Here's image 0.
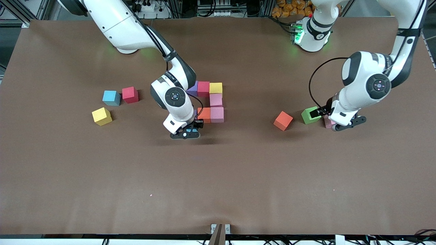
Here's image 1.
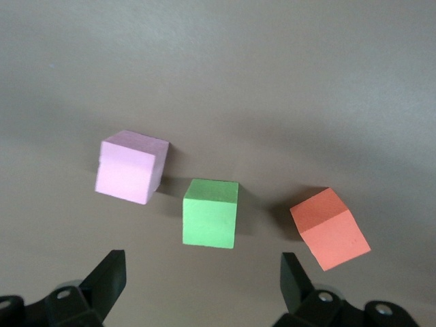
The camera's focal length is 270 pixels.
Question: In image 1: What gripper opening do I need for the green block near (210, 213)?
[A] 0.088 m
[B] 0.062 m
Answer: B

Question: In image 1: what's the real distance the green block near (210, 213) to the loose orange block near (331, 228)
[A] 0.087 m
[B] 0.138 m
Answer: B

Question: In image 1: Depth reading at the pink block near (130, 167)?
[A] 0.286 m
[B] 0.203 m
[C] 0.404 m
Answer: A

